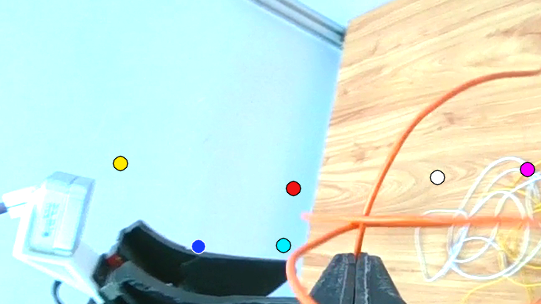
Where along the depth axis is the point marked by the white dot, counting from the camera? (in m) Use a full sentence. In this image, the depth of the point marked by the white dot is roughly 0.70 m.
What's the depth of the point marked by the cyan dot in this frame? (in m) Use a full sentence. The depth of the point marked by the cyan dot is 0.96 m.
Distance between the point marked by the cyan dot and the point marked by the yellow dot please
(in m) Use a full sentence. Taking depth into account, the point marked by the cyan dot and the point marked by the yellow dot are 0.31 m apart.
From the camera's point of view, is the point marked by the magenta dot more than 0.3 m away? yes
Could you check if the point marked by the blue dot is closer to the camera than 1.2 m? yes
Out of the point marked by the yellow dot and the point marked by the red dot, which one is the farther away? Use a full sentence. Measured from the camera, the farther of the point marked by the yellow dot and the point marked by the red dot is the point marked by the red dot.
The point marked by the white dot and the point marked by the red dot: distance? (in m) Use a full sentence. Going straight from the point marked by the white dot to the point marked by the red dot covers 0.34 m.
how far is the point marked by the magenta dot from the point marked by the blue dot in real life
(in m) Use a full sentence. The point marked by the blue dot and the point marked by the magenta dot are 0.52 m apart.
